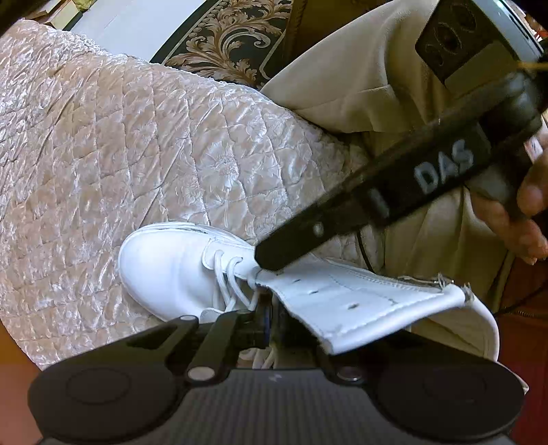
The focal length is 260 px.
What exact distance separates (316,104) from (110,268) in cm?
30.2

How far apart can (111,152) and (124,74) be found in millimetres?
125

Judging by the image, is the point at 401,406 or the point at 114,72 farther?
the point at 114,72

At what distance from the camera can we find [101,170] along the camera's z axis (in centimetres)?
24.4

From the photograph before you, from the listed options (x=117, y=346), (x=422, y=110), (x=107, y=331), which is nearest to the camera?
(x=117, y=346)

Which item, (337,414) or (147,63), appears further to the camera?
(147,63)

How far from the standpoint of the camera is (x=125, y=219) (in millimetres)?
247

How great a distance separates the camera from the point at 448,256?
20.5 centimetres

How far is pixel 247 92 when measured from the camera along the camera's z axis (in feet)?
0.964

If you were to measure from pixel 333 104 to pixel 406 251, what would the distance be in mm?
176

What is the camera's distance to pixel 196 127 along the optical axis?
0.257m

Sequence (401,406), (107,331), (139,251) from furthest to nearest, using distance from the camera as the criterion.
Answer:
(107,331), (139,251), (401,406)

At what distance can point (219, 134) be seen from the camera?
10.22 inches

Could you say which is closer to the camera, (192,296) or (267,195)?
(192,296)

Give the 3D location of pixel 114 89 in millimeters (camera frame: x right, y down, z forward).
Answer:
(-217, -200, 246)

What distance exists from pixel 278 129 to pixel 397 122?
13.5 cm

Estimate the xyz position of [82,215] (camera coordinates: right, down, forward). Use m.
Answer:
(-0.236, -0.027, 0.241)

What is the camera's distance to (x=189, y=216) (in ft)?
0.828

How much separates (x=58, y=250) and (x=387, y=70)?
1.347ft

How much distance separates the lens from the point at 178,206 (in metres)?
0.252

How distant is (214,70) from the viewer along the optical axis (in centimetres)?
63.5

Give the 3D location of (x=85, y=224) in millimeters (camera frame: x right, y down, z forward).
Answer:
(-229, -17, 242)

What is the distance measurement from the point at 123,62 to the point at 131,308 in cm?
34.6
